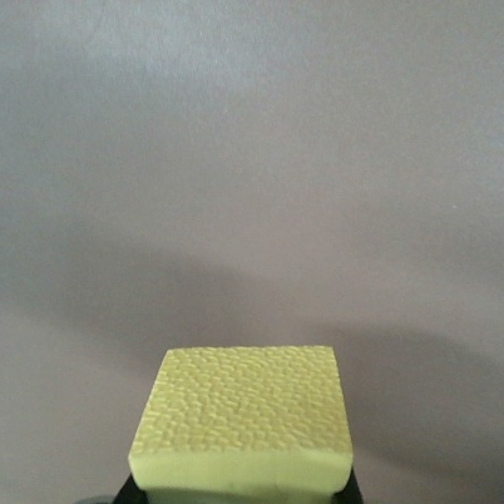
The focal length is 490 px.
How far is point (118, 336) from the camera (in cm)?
29.4
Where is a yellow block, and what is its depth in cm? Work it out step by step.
Position in the image: (241, 454)
Edge pixels: (133, 475), (349, 473)
Apparent size = √((349 − 133)² + (475 − 473)²) = 216 px
Physical size ≈ 5.7 cm
Distance from the camera = focal length × physical size ÷ apparent size = 490 × 5.7 ÷ 216 = 12.9 cm
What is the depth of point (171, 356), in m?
0.174
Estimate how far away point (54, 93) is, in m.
0.252
